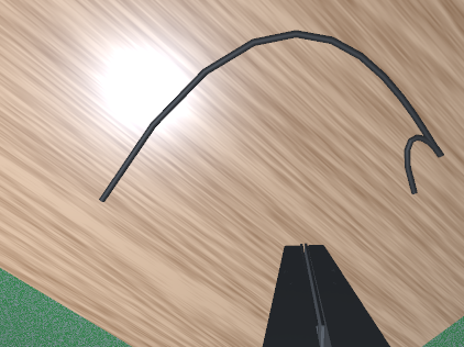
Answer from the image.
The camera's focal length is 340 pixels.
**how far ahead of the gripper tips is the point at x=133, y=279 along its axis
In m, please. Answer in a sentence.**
For the fingertips to be even with the point at x=133, y=279, the arm must advance 0.093 m.

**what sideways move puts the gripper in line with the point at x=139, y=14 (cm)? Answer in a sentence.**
The side-to-side move that centers the gripper on the point at x=139, y=14 is 7.6 cm to the left.

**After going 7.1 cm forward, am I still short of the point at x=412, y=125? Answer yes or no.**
yes

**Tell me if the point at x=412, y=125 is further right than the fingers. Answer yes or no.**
yes

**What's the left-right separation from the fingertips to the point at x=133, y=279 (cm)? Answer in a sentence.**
Lining my fingers up with the point at x=133, y=279 takes a sideways move of 10.1 cm to the left.

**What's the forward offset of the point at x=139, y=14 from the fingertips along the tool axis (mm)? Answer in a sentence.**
The point at x=139, y=14 lies ahead of the gripper tips, along the gripper axis, by 90 mm.

